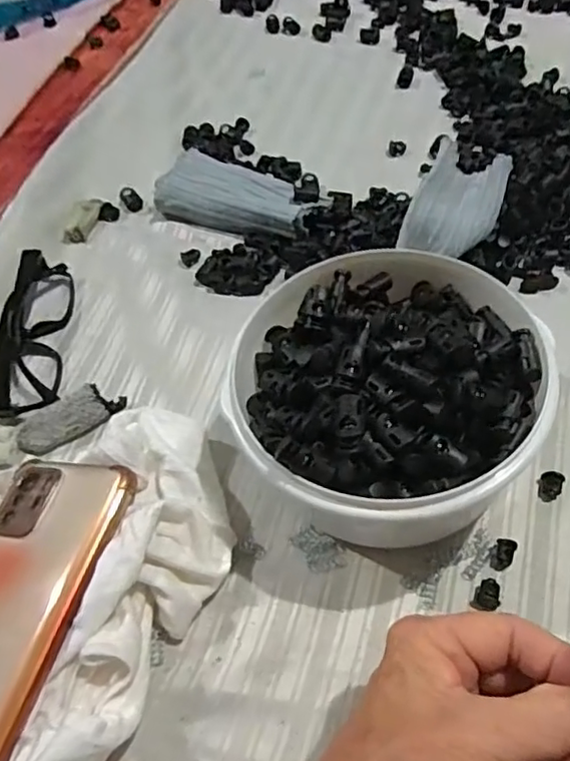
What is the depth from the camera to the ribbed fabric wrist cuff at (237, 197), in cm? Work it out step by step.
Edges: (157, 179), (296, 225)
Physical size across the line of sight ≈ 11.2 cm
Apparent size = √((296 - 157)² + (225 - 179)²) = 146 px
Focal length ≈ 600 px
Depth = focal length × physical size / apparent size = 600 × 11.2 / 146 = 46.0 cm
